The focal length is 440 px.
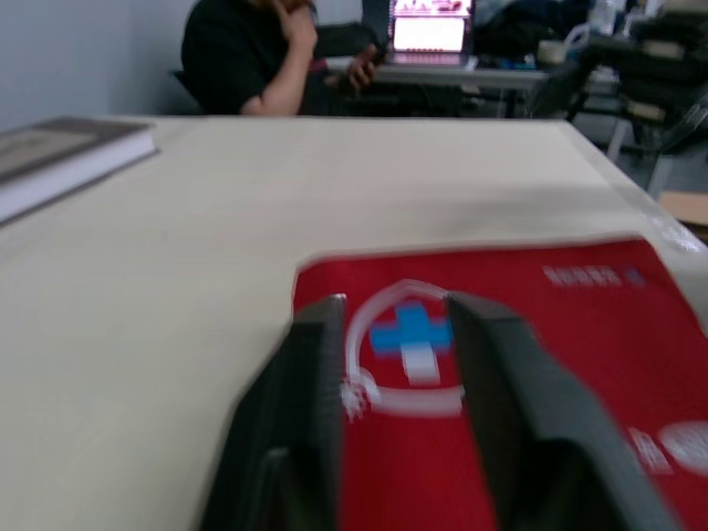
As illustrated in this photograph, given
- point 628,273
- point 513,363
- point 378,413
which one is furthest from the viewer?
point 628,273

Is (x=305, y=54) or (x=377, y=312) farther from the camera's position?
(x=305, y=54)

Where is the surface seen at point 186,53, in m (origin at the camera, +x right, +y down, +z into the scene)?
(-0.341, -0.429, 0.873)

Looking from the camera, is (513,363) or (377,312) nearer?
(513,363)

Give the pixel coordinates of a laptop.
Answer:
(428, 23)

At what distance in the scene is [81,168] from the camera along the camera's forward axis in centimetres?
48.0

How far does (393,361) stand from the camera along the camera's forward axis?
0.209 metres

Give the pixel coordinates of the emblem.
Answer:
(407, 339)

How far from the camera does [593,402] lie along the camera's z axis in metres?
0.061

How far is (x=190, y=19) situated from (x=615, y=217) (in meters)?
0.884

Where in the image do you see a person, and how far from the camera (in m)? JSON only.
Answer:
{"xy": [266, 55], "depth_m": 0.913}

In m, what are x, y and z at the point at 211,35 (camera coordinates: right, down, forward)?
(-0.285, -0.457, 0.858)

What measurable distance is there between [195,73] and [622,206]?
2.668 feet

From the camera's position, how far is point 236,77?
0.866m

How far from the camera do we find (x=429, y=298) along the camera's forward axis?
0.790 ft

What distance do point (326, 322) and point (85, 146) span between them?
0.537 meters

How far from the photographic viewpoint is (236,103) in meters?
0.875

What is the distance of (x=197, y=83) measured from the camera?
0.876 meters

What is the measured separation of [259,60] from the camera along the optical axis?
0.913m
